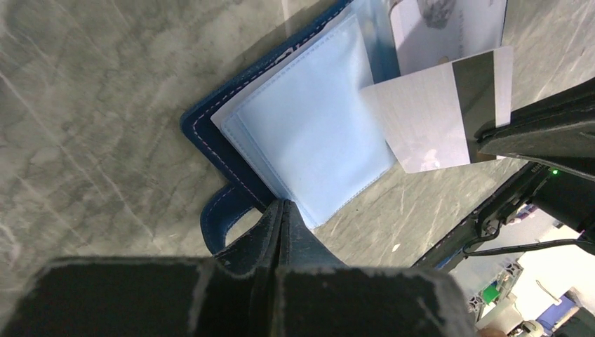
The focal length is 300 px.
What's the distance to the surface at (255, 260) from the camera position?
7.7 centimeters
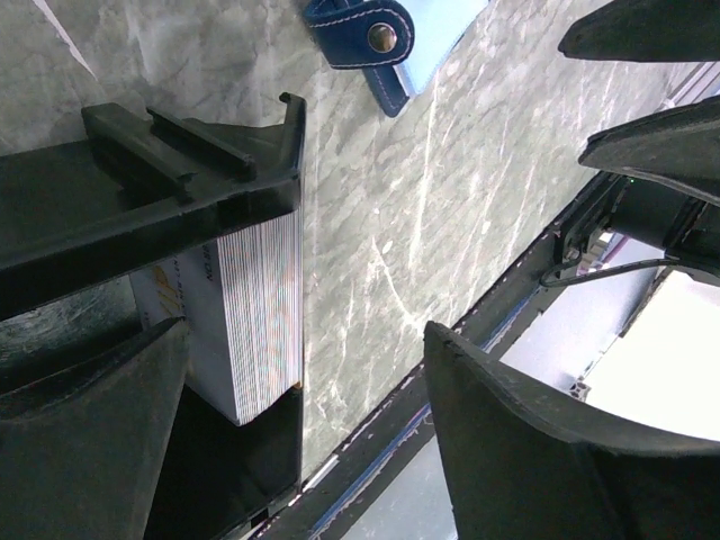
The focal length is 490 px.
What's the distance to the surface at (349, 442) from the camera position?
35.9 centimeters
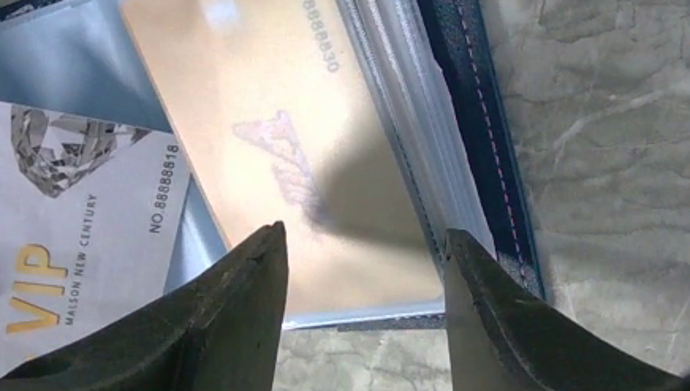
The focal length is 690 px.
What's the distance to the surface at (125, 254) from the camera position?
18.8 centimeters
